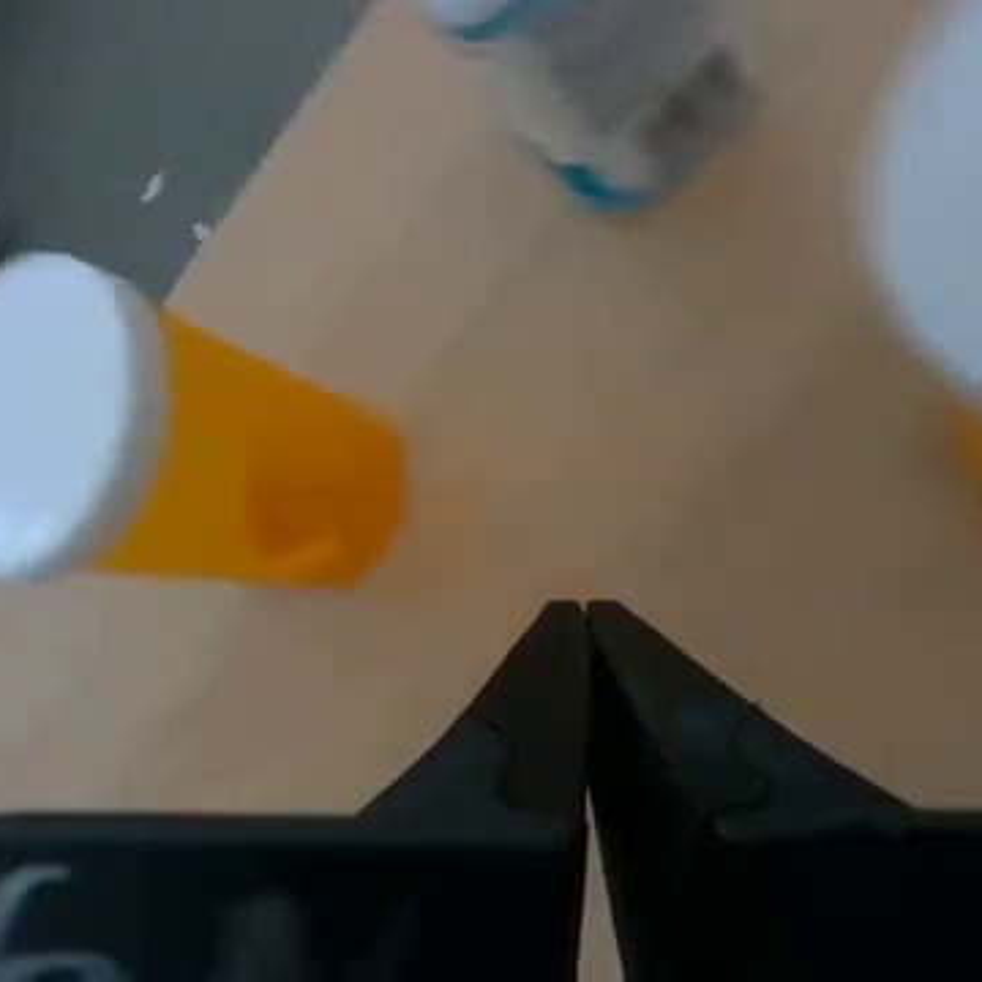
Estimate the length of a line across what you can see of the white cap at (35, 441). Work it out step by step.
Physical size: about 4.1 cm
Endpoints: (22, 577), (54, 254)
Apparent size = sqrt((54 - 22)^2 + (577 - 254)^2) = 325 px
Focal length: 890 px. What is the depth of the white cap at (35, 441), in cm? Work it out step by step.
Distance from the camera = focal length * physical size / apparent size = 890 * 4.1 / 325 = 11.2 cm
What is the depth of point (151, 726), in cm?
18.0
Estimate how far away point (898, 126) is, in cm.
6.8
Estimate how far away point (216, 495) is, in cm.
11.9
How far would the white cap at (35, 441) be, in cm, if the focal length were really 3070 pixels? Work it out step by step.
Distance from the camera = focal length * physical size / apparent size = 3070 * 4.1 / 325 = 38.7 cm
